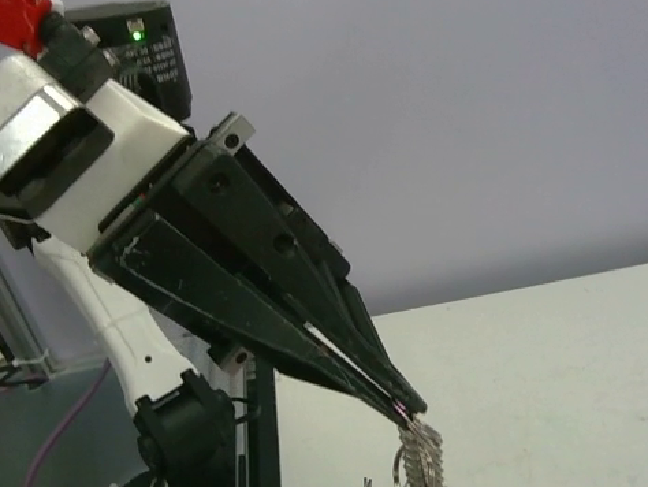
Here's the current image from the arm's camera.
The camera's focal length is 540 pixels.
**i need the depth for the point at x=315, y=252**
23.6 centimeters.

**Estimate how far from the lens the point at x=254, y=66 is.**
66.2 centimeters.

**Say which is more distant from the camera: the point at x=22, y=240 or the point at x=168, y=234.**
The point at x=22, y=240.

**Estimate, in the real 3D scene, the distance from the point at x=22, y=240 to the point at x=611, y=3.**
74.3 centimeters.

**Does the point at x=611, y=3 sit beyond the 40 centimeters mark from the camera? Yes or no?**
Yes.

**camera distance: the point at x=498, y=289 less than the point at x=640, y=118? Yes or no?**
No.

